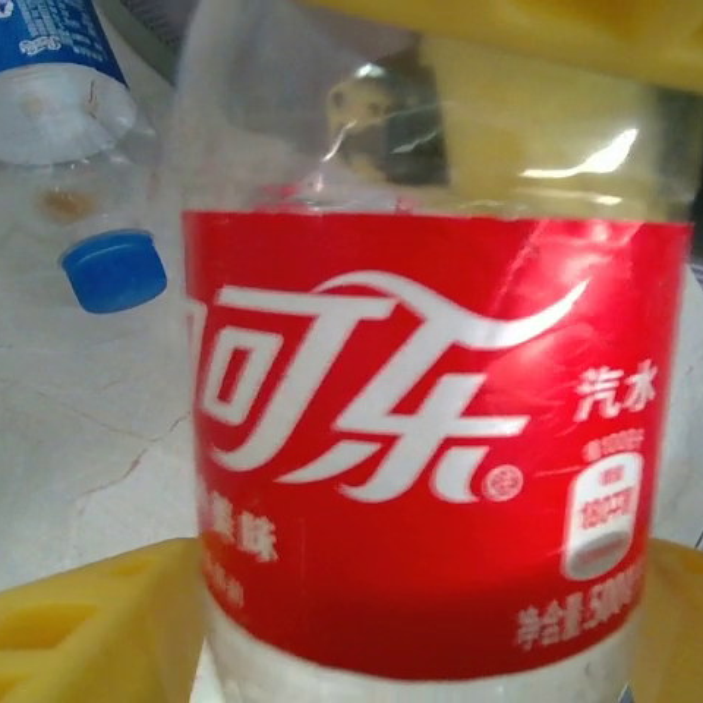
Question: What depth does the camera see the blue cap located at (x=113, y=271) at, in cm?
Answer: Roughly 19.1 cm

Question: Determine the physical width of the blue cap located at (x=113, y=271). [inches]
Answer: Roughly 1.1 in

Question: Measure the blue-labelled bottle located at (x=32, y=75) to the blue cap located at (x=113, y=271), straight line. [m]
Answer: Roughly 0.065 m

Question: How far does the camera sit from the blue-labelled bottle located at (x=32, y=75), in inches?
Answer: Roughly 7.1 in

